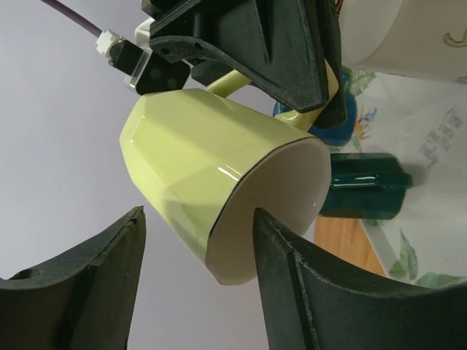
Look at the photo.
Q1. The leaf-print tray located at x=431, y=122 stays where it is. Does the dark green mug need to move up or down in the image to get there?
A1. Up.

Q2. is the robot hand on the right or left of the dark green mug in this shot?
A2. Left.

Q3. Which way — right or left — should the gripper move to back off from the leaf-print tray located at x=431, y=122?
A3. Left.

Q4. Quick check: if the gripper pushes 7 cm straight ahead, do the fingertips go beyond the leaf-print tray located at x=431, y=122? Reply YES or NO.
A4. NO.

